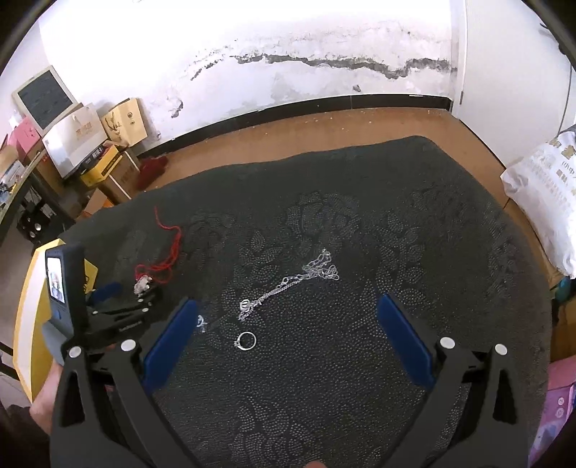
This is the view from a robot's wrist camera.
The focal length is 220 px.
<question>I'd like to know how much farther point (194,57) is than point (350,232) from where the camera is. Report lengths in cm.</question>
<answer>69.3</answer>
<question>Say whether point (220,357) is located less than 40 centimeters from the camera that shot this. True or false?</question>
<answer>true</answer>
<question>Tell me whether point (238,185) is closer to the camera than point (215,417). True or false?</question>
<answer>false</answer>
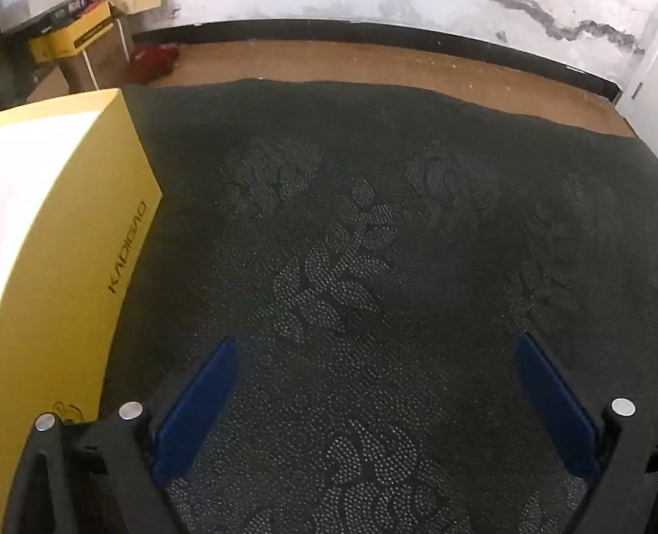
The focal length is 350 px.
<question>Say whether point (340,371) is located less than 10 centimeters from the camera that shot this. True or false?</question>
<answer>false</answer>
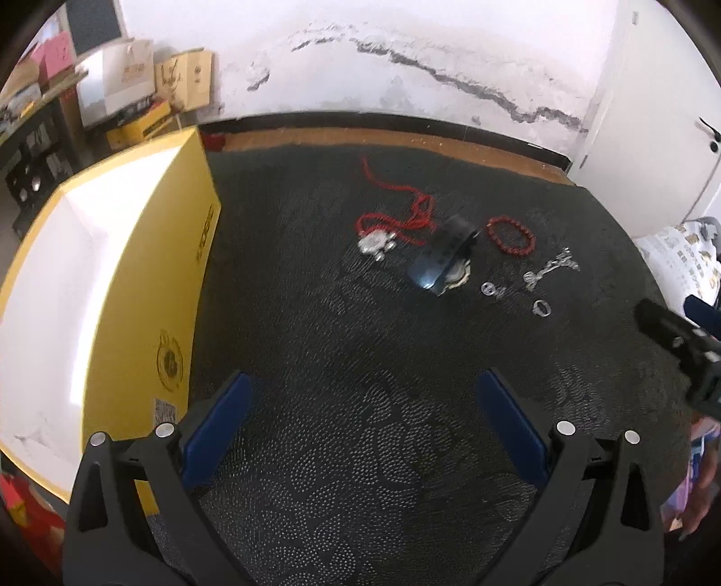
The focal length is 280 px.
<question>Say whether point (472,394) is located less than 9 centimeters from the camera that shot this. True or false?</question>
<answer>false</answer>
